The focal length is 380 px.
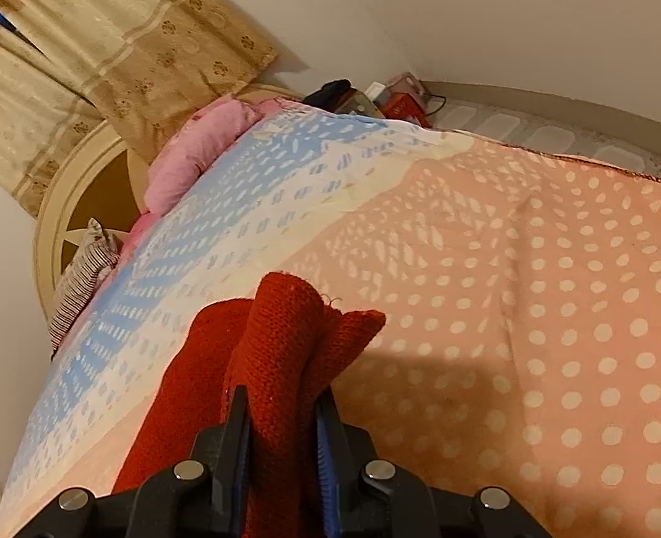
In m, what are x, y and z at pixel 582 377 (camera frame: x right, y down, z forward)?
(0.118, 0.046, 0.144)

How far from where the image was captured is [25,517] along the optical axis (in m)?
0.496

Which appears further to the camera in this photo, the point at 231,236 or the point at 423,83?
the point at 423,83

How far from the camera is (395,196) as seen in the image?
373mm

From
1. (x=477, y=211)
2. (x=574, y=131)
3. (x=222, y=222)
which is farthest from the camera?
(x=574, y=131)

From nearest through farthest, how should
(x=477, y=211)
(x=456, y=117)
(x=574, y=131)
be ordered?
(x=477, y=211), (x=574, y=131), (x=456, y=117)

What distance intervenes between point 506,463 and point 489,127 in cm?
153.7

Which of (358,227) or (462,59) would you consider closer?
(358,227)

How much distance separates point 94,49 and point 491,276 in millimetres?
1900

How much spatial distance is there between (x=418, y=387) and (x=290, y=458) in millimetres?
128

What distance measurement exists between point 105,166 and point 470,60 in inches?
67.74

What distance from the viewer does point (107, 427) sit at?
0.462 meters

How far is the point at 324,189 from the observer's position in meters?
0.492

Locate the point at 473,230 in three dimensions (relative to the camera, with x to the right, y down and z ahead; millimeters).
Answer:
(106, -29, 269)

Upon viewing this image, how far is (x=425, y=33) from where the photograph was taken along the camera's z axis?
4.616 feet

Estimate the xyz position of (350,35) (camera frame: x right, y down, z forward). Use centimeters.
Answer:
(13.8, -117.7, 167.3)

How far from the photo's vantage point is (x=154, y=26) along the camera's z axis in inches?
53.81

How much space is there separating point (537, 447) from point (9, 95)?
2.246 meters

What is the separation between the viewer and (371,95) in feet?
5.488

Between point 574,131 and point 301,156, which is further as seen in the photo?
point 574,131

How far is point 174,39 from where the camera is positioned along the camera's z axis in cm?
142.4

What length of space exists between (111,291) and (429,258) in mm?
1234

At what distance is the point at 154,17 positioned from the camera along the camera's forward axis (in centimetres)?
134.8
